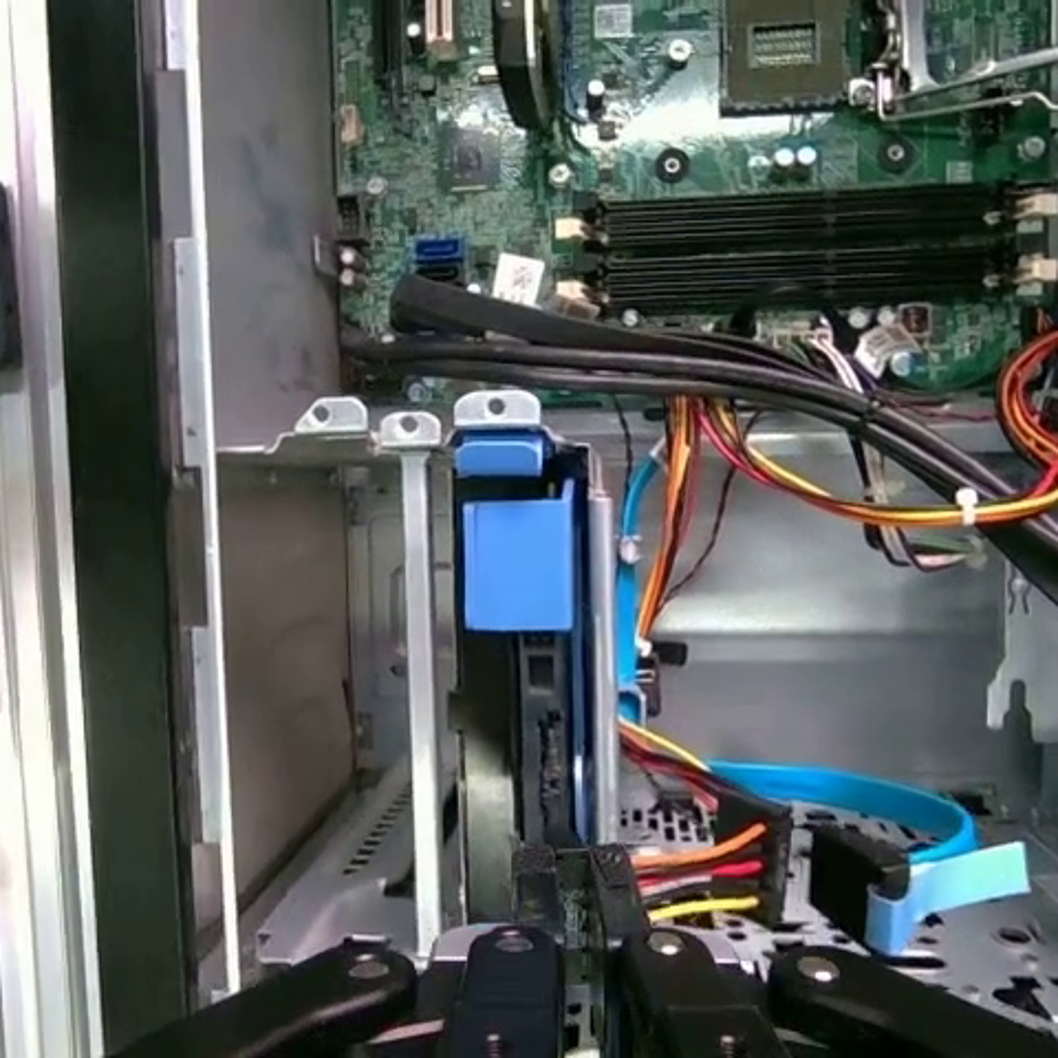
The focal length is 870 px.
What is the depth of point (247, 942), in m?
0.188
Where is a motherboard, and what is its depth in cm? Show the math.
Position in the image: (704, 170)
Endpoints: (340, 196), (1021, 196)
Size in pixels = 1021 - 340 = 681 px
True size ≈ 22.8 cm
Distance = focal length · true size / size in pixels = 870 · 22.8 / 681 = 29.1 cm
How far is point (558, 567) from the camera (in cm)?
17.5
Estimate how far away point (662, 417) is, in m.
0.311
